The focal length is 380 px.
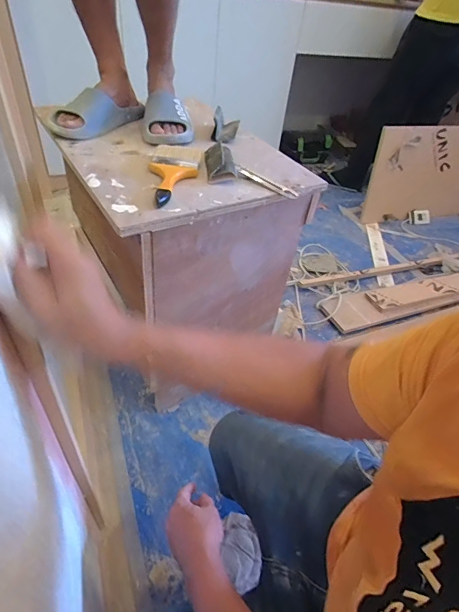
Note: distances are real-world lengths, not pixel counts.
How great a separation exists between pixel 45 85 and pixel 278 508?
166.9 centimetres

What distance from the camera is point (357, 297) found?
138.3cm

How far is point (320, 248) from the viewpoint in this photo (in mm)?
1679

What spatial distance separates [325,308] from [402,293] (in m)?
0.349

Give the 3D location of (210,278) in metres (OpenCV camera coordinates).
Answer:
(-0.039, -0.054, 0.755)

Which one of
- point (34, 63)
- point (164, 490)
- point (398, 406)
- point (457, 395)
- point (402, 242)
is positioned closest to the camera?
point (457, 395)

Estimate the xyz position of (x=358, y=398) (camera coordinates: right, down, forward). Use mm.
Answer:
(115, 82, 335)

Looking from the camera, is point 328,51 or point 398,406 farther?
point 328,51

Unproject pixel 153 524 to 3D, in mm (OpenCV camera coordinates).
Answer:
(-164, 470, 808)

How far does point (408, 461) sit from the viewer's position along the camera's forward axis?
10.86 inches

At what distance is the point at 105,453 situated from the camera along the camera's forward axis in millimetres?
899

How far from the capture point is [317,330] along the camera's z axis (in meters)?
1.297

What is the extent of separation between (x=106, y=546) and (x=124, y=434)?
0.250m

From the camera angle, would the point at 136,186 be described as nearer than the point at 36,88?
Yes

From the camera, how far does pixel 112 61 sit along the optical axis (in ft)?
2.743

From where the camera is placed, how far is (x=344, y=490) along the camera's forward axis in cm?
55.6

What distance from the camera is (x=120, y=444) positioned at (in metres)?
0.928

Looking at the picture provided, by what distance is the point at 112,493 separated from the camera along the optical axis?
83.2 cm

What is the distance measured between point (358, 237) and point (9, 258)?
5.660 feet

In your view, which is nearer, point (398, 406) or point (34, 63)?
point (398, 406)

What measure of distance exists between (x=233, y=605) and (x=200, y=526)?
106 millimetres

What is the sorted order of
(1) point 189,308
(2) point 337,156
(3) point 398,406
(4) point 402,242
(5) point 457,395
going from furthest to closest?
(2) point 337,156 > (4) point 402,242 > (1) point 189,308 > (3) point 398,406 > (5) point 457,395

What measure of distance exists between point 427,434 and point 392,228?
186.5 centimetres
